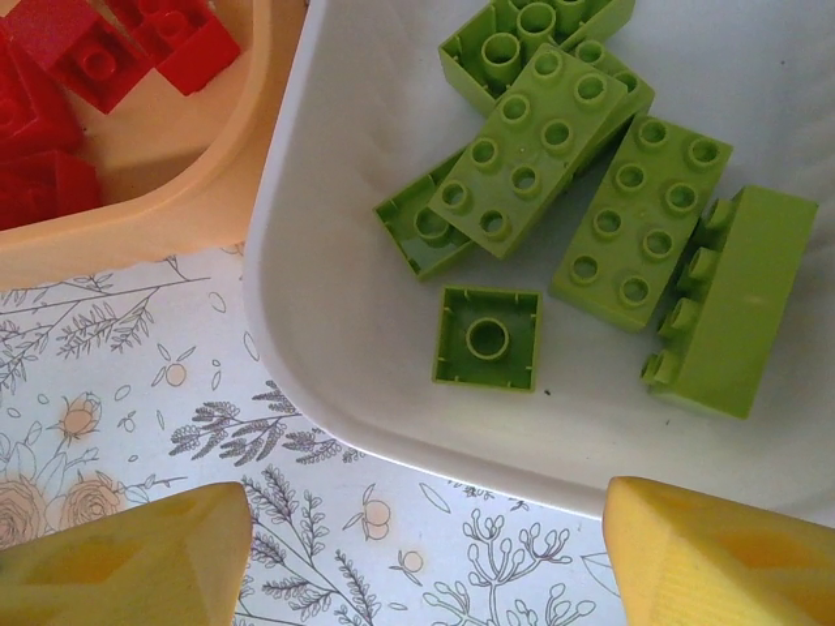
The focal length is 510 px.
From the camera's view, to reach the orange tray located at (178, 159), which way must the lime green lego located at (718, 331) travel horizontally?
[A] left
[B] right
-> [A]
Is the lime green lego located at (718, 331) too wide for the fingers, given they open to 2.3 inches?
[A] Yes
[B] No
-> [B]
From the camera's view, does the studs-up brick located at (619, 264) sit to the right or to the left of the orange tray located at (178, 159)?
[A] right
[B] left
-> [A]
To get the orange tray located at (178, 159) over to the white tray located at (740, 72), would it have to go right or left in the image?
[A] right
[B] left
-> [A]
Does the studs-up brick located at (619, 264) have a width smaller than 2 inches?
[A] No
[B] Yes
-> [B]
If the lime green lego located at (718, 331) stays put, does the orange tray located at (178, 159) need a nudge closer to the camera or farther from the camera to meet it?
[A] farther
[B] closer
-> [B]
